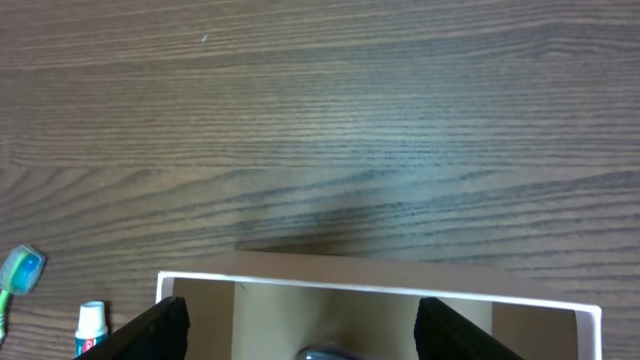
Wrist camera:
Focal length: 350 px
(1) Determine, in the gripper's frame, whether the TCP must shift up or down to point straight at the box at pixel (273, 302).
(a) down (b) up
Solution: a
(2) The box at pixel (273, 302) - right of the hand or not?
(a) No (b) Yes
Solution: a
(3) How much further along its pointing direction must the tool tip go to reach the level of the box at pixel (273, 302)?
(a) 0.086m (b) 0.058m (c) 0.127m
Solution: c
